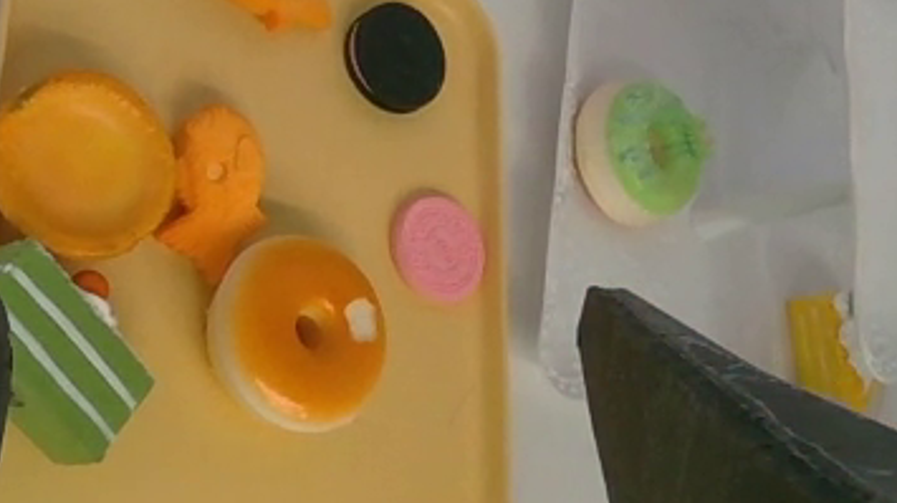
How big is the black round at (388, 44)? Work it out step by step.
Real span ≈ 4.6 cm
Edge pixels: (371, 9), (420, 106)
Span in pixels = √((420 - 371)² + (106 - 9)²) = 109 px
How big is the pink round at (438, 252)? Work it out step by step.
Real span ≈ 4.4 cm
Edge pixels: (438, 195), (438, 299)
Span in pixels = 299 - 195 = 104 px
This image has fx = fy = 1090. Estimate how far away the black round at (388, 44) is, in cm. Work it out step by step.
Depth = focal length · real span / span in pixels = 1090 · 4.6 / 109 = 46.0 cm
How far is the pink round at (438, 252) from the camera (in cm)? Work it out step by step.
Depth = focal length · real span / span in pixels = 1090 · 4.4 / 104 = 46.1 cm
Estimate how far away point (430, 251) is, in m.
0.45
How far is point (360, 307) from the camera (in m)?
0.39
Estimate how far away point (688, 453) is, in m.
0.11
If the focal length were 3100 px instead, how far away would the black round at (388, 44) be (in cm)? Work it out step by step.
Depth = focal length · real span / span in pixels = 3100 · 4.6 / 109 = 130.8 cm
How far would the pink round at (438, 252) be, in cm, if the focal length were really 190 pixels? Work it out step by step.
Depth = focal length · real span / span in pixels = 190 · 4.4 / 104 = 8.0 cm
